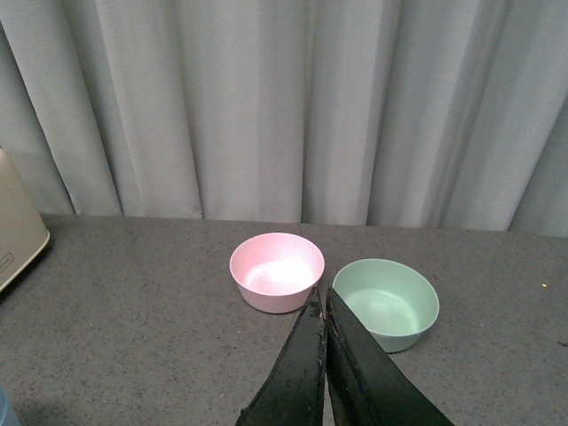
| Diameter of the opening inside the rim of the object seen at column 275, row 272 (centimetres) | 12 cm |
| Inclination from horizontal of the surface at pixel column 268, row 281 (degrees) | 5 deg |
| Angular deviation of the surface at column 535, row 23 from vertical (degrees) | 0 deg |
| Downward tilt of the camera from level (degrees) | 32 deg |
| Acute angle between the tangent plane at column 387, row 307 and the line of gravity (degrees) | 79 deg |
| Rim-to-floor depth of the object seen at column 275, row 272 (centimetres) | 4 cm |
